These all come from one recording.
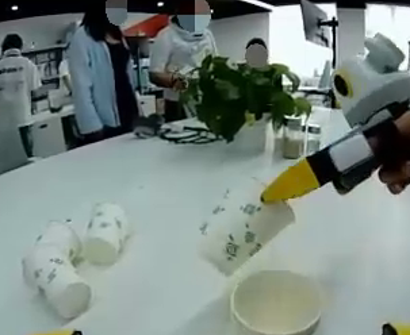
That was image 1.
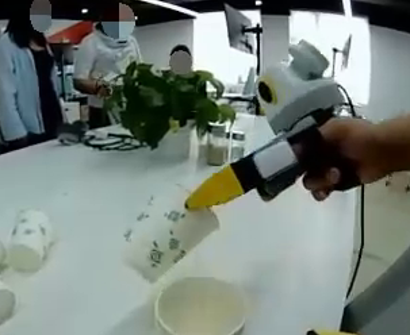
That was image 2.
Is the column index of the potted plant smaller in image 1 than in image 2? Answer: no
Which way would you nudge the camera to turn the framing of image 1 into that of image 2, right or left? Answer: right
